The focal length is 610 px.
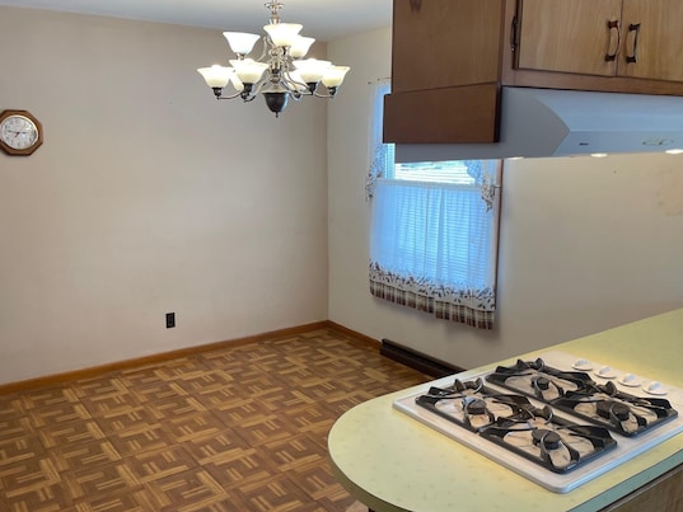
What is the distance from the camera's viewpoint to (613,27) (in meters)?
1.67

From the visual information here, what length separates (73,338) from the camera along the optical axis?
4.13 meters

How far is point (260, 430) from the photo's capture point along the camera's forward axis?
135 inches

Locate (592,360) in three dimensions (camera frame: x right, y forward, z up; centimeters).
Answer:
(86, 209, -36)

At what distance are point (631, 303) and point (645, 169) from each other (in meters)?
0.67

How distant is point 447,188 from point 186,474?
7.72 ft

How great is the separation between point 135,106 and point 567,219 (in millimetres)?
2896

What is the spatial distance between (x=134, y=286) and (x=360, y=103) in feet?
7.17

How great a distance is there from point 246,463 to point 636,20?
100 inches

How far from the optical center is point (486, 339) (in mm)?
3907

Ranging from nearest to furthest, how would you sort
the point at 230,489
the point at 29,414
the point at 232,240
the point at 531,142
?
the point at 531,142 < the point at 230,489 < the point at 29,414 < the point at 232,240

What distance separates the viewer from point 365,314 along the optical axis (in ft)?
16.2

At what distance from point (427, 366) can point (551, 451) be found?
114 inches

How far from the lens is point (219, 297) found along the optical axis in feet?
15.6

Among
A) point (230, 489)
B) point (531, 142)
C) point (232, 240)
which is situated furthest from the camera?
point (232, 240)

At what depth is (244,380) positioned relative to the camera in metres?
4.19

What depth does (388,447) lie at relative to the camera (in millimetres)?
1487

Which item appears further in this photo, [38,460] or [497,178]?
[497,178]

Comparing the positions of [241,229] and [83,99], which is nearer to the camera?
[83,99]

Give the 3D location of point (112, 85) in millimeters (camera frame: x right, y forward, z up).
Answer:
(-1538, 4051, 1144)

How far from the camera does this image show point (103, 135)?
405 cm

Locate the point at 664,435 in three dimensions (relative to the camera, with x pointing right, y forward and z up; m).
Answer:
(0.81, 1.53, -0.45)

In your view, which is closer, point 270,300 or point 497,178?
point 497,178
